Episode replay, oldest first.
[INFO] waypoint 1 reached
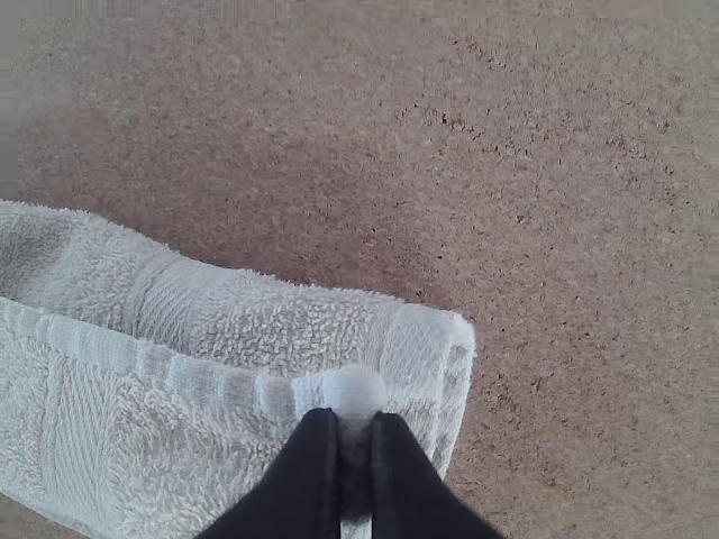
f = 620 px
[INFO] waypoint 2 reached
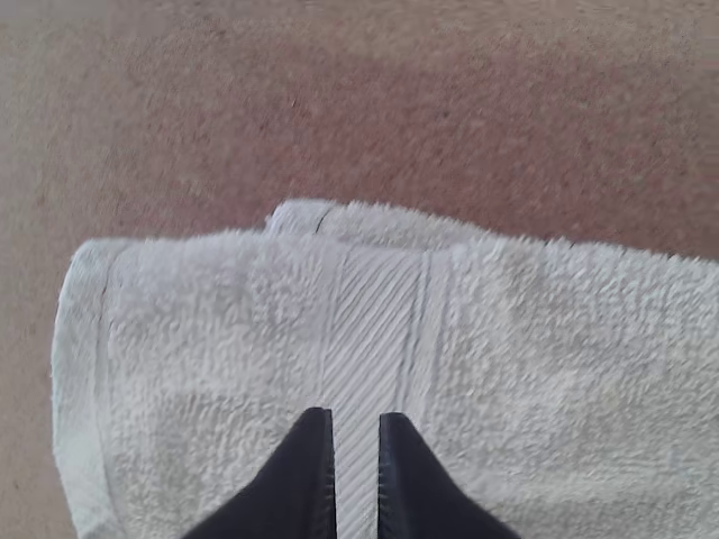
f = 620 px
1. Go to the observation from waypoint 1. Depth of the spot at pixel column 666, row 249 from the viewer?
It's about 164 millimetres away.
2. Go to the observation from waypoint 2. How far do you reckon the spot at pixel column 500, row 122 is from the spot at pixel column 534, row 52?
Around 25 millimetres, point to point.
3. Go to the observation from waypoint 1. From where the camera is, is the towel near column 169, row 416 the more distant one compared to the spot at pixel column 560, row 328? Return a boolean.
false
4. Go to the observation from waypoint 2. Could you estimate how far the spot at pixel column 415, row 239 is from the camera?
169 millimetres.
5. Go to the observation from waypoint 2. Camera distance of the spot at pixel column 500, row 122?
Roughly 165 millimetres.
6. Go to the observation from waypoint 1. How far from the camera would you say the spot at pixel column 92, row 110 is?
194 millimetres or so.
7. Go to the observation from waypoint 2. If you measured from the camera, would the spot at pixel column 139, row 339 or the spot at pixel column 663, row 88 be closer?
The spot at pixel column 663, row 88, I think.
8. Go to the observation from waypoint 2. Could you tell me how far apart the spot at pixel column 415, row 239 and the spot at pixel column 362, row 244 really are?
They're about 15 millimetres apart.
